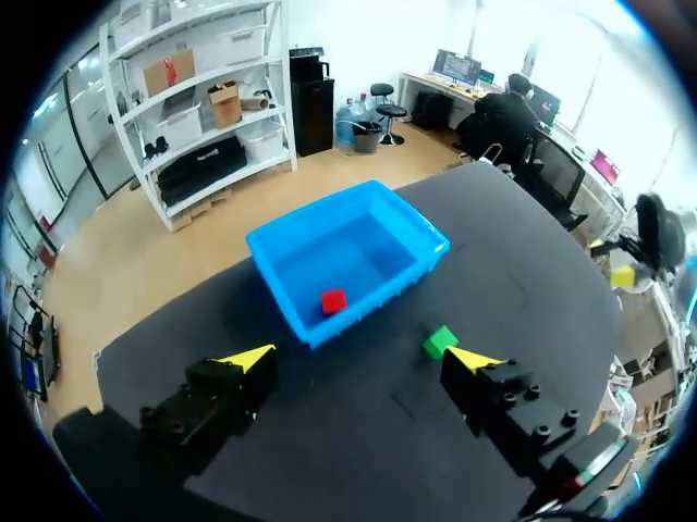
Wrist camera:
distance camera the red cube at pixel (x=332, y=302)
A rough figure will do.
It's about 28 cm away.
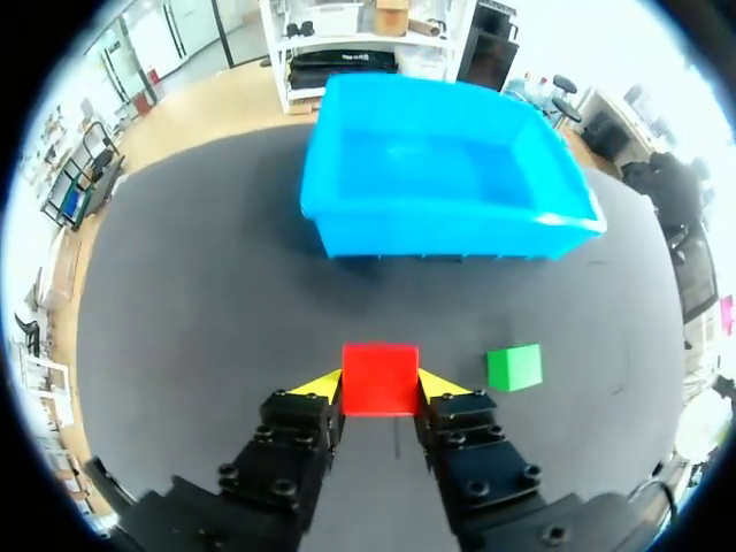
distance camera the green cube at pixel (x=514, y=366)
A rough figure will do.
It's about 14 cm away.
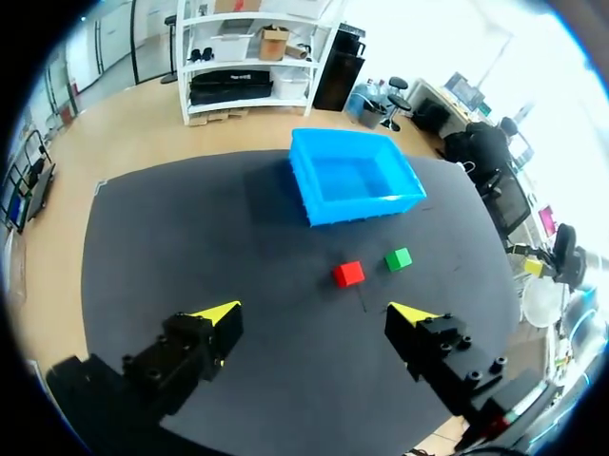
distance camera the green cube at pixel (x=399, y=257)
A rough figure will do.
It's about 31 cm away.
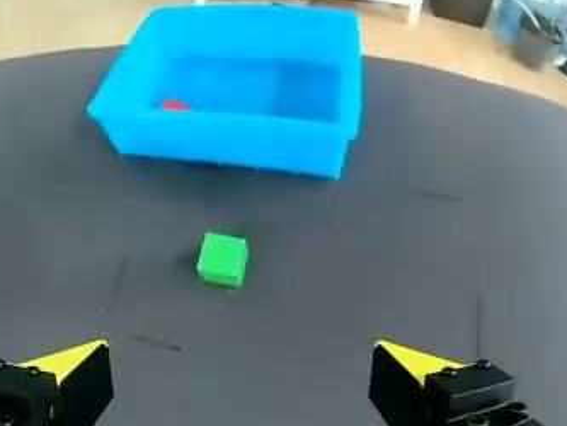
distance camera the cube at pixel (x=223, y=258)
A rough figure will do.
It's about 26 cm away.
